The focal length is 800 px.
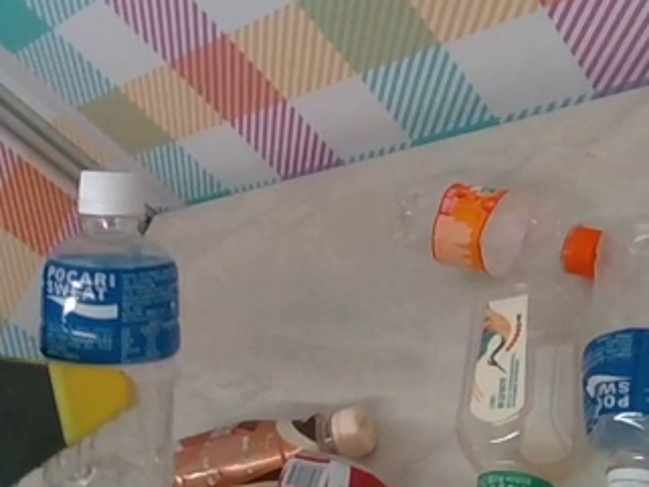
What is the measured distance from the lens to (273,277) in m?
0.735

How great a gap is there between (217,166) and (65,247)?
20.73 inches

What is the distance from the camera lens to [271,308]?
2.331 feet

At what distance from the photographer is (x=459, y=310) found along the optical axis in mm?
567

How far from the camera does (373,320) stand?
618 millimetres

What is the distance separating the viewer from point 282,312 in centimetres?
69.8

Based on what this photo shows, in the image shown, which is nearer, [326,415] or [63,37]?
[326,415]

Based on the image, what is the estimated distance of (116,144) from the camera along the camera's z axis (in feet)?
2.998

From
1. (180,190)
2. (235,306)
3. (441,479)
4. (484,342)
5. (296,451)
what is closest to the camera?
(484,342)

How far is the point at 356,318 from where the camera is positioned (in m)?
0.630

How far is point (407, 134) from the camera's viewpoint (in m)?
0.740

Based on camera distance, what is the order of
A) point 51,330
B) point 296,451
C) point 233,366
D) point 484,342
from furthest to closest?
point 233,366, point 296,451, point 484,342, point 51,330

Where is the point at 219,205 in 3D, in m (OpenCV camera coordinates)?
(-0.119, -0.043, 0.888)

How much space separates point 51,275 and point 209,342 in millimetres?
387

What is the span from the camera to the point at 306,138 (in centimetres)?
79.3

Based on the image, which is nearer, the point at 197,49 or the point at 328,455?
the point at 328,455

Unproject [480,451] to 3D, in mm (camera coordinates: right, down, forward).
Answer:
(83, 112, 430)

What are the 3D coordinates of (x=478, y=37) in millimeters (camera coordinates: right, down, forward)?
(118, -159, 622)

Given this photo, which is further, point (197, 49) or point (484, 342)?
point (197, 49)

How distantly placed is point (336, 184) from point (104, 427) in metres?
0.455

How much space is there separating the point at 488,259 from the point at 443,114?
0.210 metres

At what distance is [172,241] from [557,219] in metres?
0.490

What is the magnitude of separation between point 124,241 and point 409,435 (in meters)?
0.256
